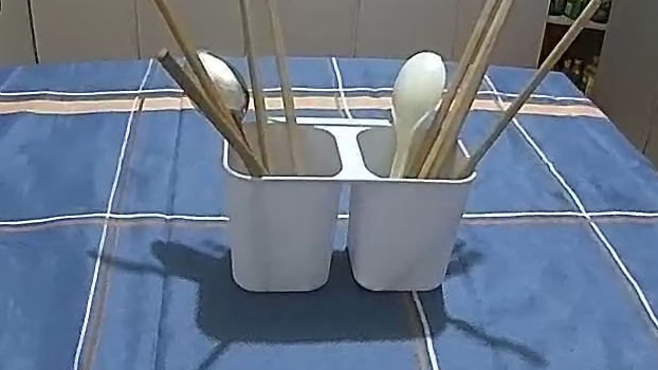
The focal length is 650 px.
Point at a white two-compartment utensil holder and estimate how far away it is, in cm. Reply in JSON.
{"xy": [407, 222], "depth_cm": 39.6}
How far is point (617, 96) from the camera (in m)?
1.865
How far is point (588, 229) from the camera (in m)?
0.497
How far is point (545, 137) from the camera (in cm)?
62.2
